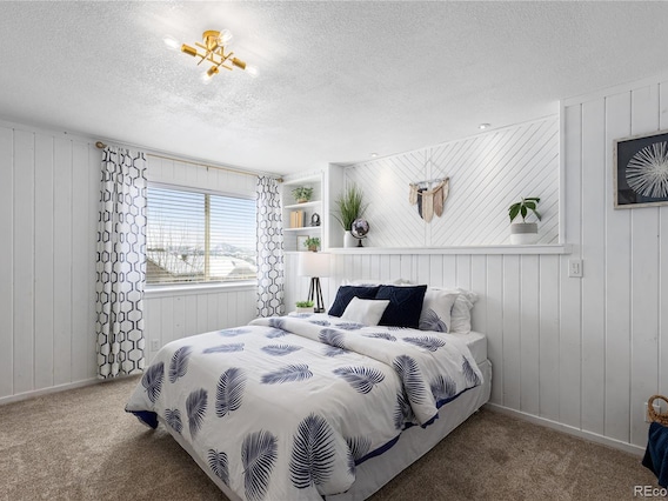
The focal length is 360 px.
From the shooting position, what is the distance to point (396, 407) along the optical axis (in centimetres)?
183

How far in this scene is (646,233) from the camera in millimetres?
2245

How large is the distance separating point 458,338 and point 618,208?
136 cm

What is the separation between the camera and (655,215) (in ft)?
7.28

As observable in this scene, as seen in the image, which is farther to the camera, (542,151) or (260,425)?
(542,151)

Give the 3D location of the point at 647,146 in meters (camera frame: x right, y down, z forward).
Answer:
(1.96, -0.65, 2.23)

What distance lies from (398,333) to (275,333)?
925 mm

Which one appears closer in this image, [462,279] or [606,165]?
[606,165]

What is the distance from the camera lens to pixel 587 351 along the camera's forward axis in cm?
246

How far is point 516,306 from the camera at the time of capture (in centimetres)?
281

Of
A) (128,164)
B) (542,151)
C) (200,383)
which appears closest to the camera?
(200,383)

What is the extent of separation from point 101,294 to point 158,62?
7.62 feet

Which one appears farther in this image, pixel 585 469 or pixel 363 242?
pixel 363 242

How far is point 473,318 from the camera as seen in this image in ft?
10.0

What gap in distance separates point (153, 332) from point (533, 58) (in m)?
4.01

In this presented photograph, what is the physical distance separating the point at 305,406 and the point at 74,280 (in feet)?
9.57

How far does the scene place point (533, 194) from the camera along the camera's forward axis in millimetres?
2940

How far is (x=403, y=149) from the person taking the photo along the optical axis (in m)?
3.71

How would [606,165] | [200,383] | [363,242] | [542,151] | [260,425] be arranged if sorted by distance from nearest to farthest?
[260,425]
[200,383]
[606,165]
[542,151]
[363,242]

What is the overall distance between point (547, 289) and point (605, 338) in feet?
1.50

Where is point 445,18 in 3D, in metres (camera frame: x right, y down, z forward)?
(0.52, -1.09, 1.67)

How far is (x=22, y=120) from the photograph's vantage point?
295cm

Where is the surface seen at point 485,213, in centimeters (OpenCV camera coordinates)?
(137, -34, 323)
